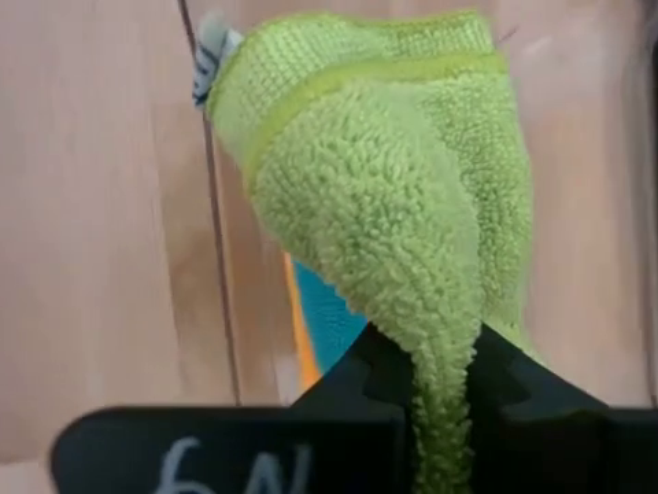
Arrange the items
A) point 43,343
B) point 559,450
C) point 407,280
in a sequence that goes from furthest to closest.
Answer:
point 43,343 > point 407,280 > point 559,450

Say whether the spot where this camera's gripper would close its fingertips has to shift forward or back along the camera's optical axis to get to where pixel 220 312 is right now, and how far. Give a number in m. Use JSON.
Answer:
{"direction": "forward", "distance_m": 0.132}

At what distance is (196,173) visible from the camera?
23.9 centimetres

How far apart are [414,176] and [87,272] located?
0.670 ft

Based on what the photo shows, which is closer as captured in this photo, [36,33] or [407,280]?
[407,280]

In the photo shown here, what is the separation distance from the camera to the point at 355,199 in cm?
8.1

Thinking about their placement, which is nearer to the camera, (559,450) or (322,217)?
(559,450)

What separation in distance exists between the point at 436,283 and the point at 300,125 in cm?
4.0

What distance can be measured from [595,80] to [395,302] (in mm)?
276

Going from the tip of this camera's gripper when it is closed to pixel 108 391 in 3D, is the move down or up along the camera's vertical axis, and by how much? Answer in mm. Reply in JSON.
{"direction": "down", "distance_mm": 54}

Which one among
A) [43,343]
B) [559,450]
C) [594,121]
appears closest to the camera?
[559,450]

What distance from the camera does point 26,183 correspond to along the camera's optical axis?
0.229 m

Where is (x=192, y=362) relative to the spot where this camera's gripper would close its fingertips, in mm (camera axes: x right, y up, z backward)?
(-90, -41, -130)

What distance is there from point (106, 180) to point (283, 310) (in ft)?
0.364

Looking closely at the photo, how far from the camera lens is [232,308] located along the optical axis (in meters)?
0.241

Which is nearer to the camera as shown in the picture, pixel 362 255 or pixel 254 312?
pixel 362 255

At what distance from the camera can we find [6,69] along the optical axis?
0.228 meters

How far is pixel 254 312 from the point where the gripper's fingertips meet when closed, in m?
0.148

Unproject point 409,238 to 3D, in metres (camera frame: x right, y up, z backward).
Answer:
(0.014, 0.002, -0.079)

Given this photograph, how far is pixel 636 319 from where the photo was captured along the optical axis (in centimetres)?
27.3

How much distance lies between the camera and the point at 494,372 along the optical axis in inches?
2.65

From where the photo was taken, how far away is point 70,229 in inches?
9.10

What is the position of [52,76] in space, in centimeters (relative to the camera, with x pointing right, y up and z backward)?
(-13.5, 8.4, -23.0)

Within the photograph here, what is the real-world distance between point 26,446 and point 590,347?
1.039ft

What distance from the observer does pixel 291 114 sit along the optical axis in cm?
8.9

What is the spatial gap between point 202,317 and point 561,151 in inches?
9.20

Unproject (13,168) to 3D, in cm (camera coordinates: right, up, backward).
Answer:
(-15.2, 3.8, -22.8)
